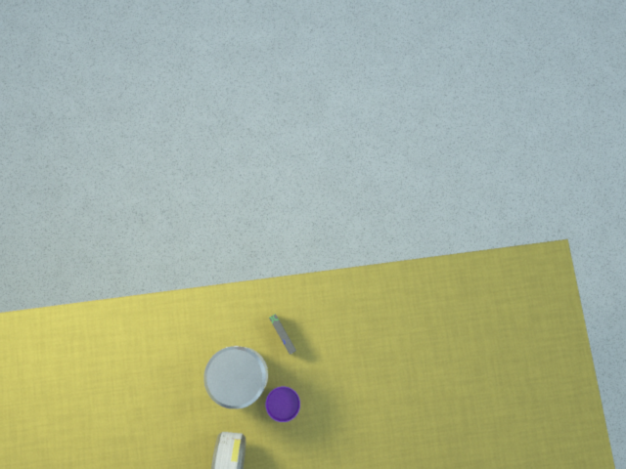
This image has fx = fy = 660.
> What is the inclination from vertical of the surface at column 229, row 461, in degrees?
71°
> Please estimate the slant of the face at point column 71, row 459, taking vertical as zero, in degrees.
90°
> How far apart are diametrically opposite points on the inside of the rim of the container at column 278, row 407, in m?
0.04 m
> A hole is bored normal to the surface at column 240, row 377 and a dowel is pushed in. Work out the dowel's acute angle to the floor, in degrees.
90°
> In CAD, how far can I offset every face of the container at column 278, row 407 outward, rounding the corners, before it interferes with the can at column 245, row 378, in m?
0.01 m
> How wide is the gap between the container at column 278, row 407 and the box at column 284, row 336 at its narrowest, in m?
0.04 m
